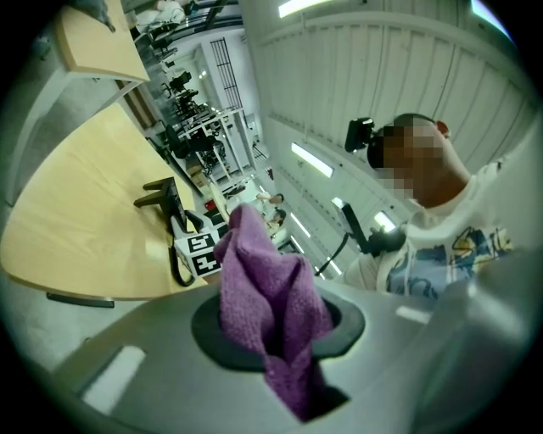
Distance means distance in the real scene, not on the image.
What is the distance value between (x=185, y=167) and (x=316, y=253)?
4634 millimetres

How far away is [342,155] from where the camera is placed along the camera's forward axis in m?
1.674

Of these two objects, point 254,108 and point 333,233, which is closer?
point 333,233

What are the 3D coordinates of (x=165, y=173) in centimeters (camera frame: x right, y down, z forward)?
(-46.5, -18.2, 46.2)

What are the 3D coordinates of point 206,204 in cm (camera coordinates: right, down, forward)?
(-160.2, -24.2, 300.4)

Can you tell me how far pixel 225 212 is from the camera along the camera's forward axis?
4.461ft

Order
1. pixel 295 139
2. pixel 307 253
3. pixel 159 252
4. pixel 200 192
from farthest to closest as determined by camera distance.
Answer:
pixel 307 253
pixel 200 192
pixel 295 139
pixel 159 252

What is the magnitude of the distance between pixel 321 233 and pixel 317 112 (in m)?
3.377

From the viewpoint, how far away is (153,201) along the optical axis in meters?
0.260

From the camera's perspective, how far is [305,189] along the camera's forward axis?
3.521 metres

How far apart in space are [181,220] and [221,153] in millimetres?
2939

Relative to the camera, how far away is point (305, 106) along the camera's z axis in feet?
5.848

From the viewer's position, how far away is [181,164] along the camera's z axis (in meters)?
2.233

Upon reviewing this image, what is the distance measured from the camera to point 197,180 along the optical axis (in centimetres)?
250.4

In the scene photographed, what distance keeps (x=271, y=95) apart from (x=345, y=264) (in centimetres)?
498.3

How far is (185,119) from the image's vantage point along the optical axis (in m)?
3.514

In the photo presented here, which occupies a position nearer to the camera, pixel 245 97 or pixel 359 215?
pixel 359 215

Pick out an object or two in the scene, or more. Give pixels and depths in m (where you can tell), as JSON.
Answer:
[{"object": "purple cloth", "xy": [271, 306]}, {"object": "telephone", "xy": [166, 199], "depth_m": 0.272}]
